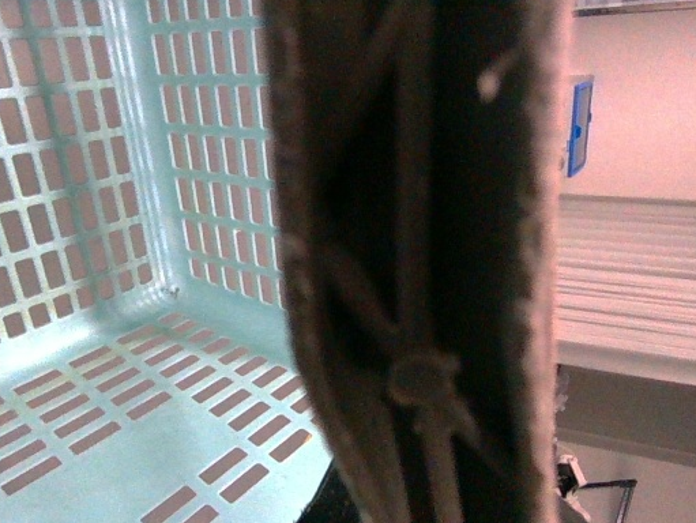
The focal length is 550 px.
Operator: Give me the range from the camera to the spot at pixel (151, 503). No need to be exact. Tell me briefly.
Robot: From where the picture was taken, the spot at pixel (151, 503) is about 9 in away.
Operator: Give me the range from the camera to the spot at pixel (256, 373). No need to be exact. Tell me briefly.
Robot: From where the picture was taken, the spot at pixel (256, 373) is about 12 in away.
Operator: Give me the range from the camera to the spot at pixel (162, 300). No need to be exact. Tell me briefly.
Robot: From where the picture was taken, the spot at pixel (162, 300) is about 14 in away.
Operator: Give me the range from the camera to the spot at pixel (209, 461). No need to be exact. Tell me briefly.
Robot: From where the picture was taken, the spot at pixel (209, 461) is about 10 in away.
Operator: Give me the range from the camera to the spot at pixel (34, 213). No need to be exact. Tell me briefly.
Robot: From where the picture was taken, the spot at pixel (34, 213) is about 11 in away.
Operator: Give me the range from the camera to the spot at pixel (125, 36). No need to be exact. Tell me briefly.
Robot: From where the picture was taken, the spot at pixel (125, 36) is about 12 in away.
